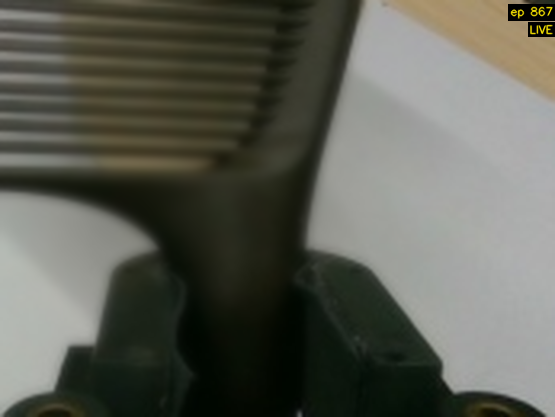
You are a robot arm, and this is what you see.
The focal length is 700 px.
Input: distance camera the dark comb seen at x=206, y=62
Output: About 3.8 inches
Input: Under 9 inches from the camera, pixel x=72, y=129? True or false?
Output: True
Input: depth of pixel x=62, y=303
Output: About 9.3 inches
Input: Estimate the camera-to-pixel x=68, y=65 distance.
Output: About 3.6 inches
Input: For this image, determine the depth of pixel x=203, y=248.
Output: About 3.6 inches
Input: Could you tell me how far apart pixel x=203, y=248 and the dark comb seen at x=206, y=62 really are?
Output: About 1.0 inches
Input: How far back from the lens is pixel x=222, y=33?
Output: About 3.8 inches
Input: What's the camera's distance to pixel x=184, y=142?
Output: About 3.7 inches
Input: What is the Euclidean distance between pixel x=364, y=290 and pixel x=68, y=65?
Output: About 1.9 inches
